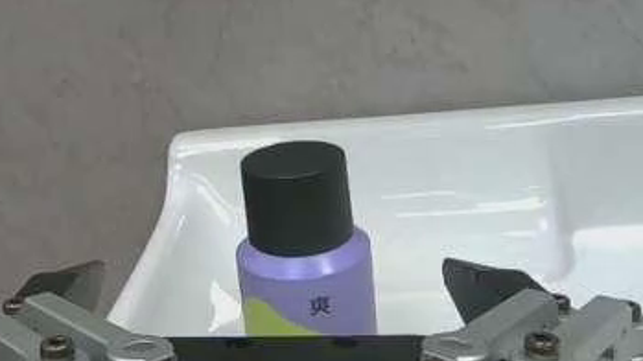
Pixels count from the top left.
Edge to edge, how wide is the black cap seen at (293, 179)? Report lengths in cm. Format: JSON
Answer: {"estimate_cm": 3.2}
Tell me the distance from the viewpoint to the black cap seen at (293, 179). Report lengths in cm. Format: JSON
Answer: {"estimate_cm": 21.6}
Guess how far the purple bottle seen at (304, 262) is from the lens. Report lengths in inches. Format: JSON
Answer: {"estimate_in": 8.5}
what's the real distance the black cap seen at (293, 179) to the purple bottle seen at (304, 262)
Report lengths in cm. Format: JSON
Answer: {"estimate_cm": 2.5}
